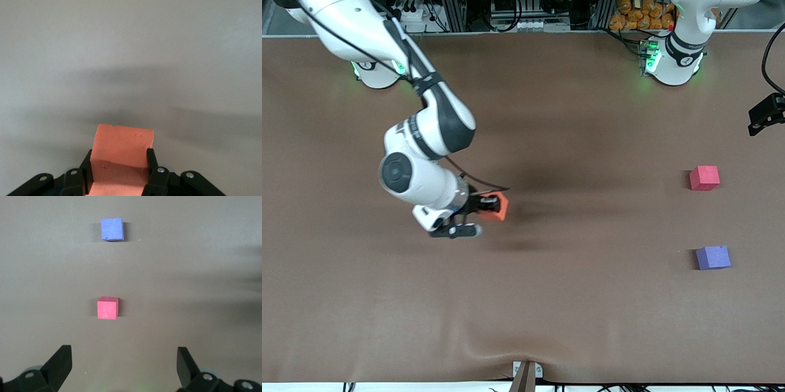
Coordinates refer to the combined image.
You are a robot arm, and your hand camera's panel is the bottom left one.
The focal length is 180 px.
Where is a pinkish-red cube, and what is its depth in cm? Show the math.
Pixel: (107, 308)
Opposite edges: (108, 296), (108, 319)
Size in the image = 319 - 296 = 23 px
True size ≈ 7.7 cm
Depth = focal length × true size / size in the image = 180 × 7.7 / 23 = 60.3 cm
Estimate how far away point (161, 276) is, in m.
0.609
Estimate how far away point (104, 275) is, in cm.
61.1
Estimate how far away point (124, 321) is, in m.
0.642
